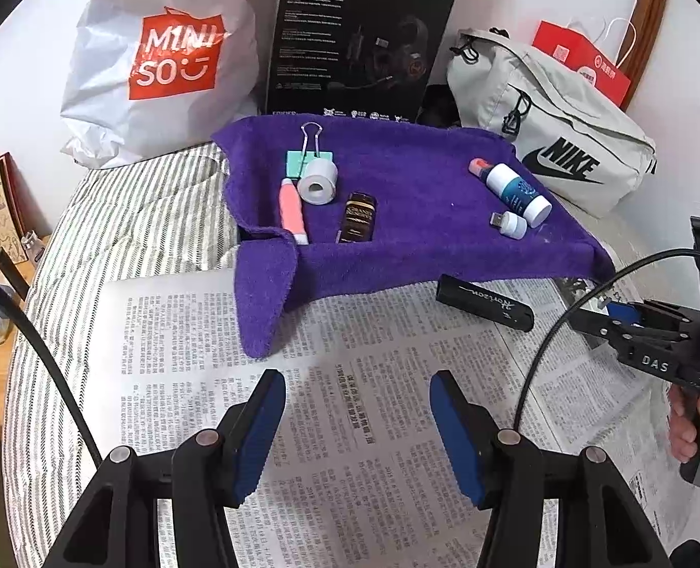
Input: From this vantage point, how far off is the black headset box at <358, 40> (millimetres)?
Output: 288 millimetres.
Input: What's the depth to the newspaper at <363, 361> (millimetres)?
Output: 176 millimetres.
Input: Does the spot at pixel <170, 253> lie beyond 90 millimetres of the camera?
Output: Yes.
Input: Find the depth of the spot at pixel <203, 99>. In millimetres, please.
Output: 245 millimetres.
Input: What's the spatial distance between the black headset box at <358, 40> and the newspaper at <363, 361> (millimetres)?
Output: 353 millimetres.
